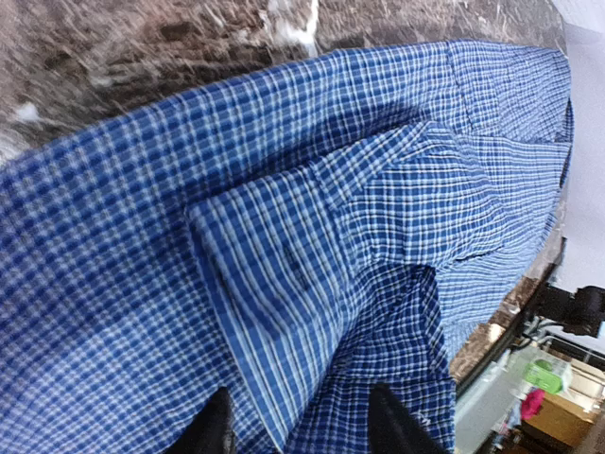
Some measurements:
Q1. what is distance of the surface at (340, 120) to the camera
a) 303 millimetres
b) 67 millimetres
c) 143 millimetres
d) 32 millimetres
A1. c)

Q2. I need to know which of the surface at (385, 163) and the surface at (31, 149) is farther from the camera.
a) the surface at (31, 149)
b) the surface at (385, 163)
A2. b)

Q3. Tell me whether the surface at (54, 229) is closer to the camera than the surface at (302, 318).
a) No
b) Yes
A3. b)

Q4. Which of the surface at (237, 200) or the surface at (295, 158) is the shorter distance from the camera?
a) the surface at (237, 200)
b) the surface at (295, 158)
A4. a)

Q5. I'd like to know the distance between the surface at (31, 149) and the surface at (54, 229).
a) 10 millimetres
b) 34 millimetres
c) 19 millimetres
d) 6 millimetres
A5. b)

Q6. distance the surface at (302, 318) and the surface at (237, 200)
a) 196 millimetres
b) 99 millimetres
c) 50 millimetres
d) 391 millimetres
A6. c)

